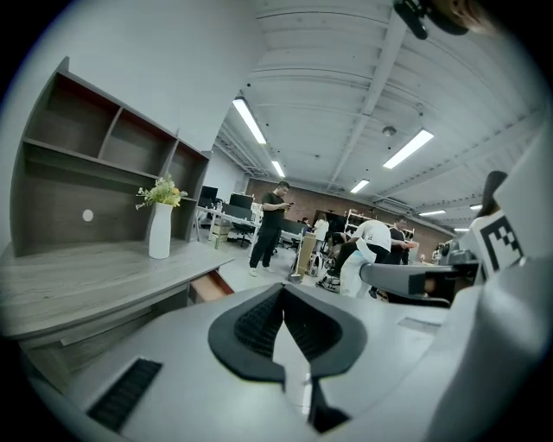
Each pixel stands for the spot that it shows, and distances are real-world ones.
> Please determine how far apart pixel 329,111 and pixel 270,243 are.
2539 mm
> Estimate the distance from the camera to pixel 270,243.
2247 mm
> From where this photo was taken, how far away is pixel 196,122?
652 mm
> What depth would a depth sensor at the camera report for pixel 329,111?
1763 mm
> Is pixel 345,302 further away from the camera than pixel 289,155? (yes/no)
no
